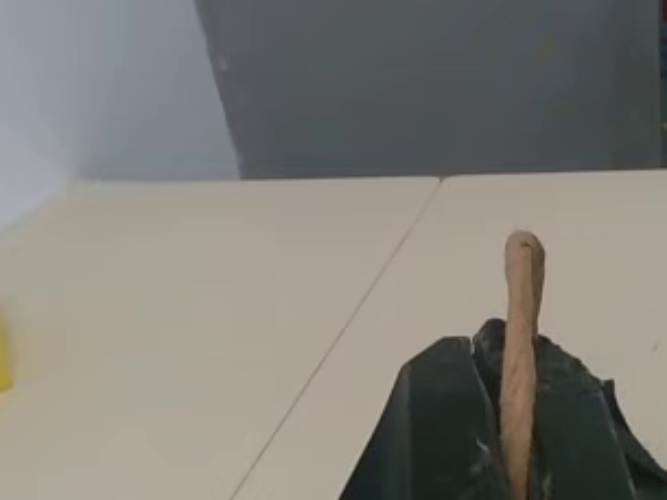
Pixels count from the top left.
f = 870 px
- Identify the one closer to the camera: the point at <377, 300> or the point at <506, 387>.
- The point at <506, 387>, I think.
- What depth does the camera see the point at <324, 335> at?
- Estimated at 536 mm.
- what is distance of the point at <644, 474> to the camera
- The depth is 65 mm.
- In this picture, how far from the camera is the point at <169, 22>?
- Its depth is about 979 mm.
